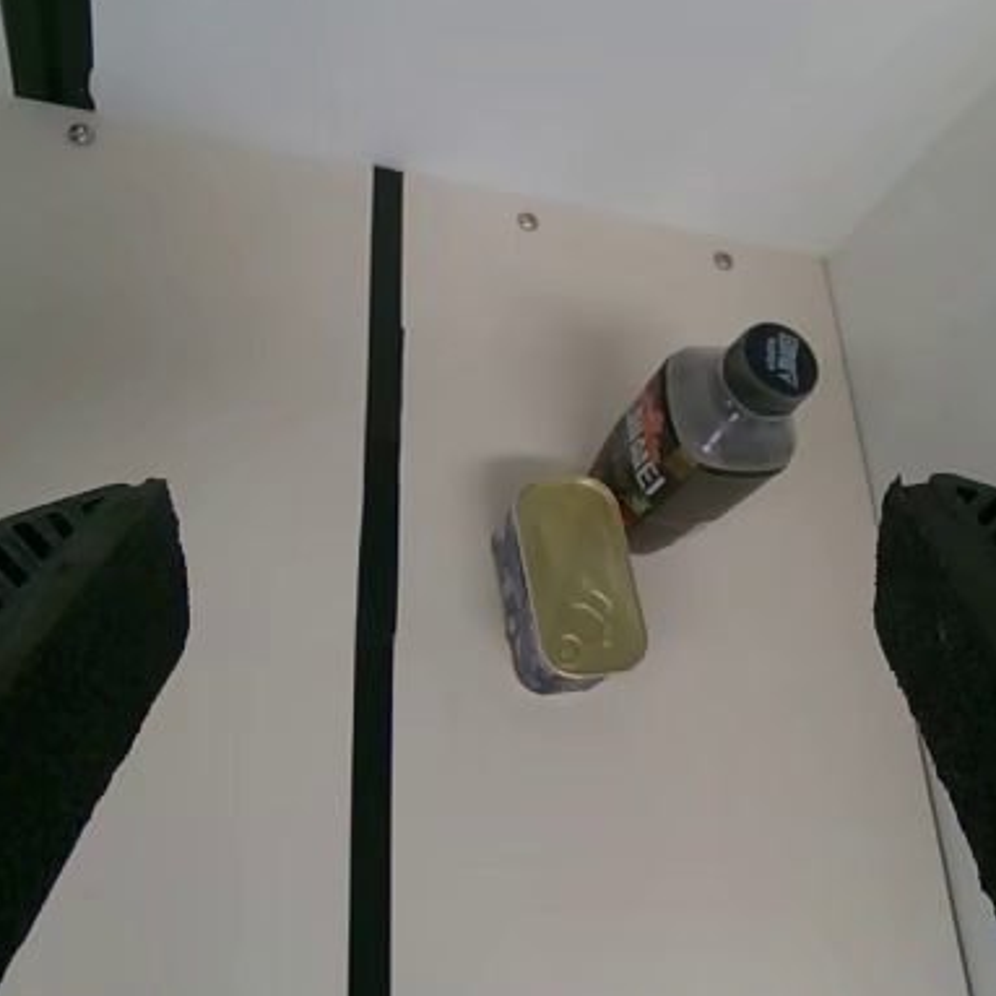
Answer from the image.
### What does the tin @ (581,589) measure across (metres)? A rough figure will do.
Around 0.06 metres.

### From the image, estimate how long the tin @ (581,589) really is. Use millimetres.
Around 103 millimetres.

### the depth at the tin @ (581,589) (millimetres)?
Around 493 millimetres.

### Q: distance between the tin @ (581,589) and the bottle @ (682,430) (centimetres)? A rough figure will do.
Around 9 centimetres.

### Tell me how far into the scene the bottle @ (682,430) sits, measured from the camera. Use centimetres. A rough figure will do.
Around 47 centimetres.

